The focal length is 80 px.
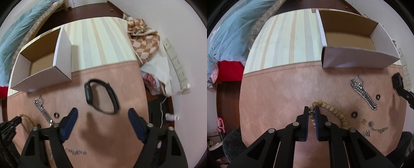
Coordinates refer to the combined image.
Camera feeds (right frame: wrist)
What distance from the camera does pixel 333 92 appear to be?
0.148 metres

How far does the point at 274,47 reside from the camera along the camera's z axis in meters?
0.178

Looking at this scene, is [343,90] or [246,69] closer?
[343,90]

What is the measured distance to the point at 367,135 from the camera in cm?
12.4

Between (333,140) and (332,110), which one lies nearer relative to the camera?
(333,140)

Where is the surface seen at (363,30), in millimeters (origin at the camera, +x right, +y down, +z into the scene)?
(150, -165, 146)

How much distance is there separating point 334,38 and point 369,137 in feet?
0.854

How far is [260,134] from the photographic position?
14.3 centimetres

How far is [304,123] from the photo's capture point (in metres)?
0.077

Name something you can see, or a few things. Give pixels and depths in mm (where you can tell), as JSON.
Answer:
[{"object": "silver metal band", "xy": [363, 92]}, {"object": "striped cloth", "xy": [284, 39], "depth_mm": 181}, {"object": "beaded bracelet", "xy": [328, 107]}, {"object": "open white box", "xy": [353, 59], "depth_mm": 117}, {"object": "pink table", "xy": [274, 93], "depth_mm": 157}]

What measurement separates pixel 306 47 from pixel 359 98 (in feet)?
0.536

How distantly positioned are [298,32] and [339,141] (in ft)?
0.790

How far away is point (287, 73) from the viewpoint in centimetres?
16.1

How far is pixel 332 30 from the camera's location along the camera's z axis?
167 mm

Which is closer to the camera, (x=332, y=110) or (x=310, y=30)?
(x=332, y=110)

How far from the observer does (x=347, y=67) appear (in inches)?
6.03

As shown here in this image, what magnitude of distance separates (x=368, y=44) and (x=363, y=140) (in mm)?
235

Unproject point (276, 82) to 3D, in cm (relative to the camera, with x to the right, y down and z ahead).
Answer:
(-7.5, -1.0, 16.0)
